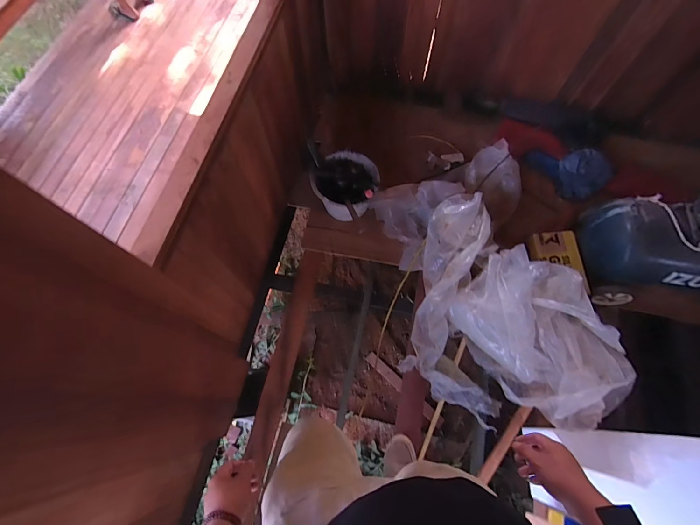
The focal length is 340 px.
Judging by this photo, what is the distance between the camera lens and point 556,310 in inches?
44.94

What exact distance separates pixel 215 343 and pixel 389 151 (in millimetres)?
1190

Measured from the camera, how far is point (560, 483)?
1.608 ft

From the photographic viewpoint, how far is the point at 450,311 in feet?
4.018

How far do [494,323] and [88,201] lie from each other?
6.635 ft

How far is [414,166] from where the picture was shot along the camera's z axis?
1.640m

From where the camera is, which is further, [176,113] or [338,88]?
[176,113]

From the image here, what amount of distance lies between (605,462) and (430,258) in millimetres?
897

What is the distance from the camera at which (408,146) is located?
5.417 feet

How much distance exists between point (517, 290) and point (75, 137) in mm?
2486

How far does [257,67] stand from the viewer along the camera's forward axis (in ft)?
3.459

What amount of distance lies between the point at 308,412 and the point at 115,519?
121.1 cm

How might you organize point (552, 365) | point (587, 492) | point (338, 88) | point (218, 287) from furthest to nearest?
point (338, 88) > point (552, 365) > point (218, 287) > point (587, 492)

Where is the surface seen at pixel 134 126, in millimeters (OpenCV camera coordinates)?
(-1274, -803, 1994)

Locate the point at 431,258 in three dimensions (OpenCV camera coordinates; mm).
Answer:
(298, -13, 1238)

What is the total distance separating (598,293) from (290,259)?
180.7 centimetres

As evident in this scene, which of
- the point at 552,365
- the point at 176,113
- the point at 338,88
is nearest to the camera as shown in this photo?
the point at 552,365

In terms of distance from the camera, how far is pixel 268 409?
1.235 m

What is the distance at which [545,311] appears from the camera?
1155mm

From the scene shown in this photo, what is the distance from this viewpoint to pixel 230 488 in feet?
1.776

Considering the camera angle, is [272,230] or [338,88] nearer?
[272,230]

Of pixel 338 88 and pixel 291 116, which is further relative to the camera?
pixel 338 88

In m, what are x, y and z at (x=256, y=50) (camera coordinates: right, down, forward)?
(-0.287, -0.653, 1.043)
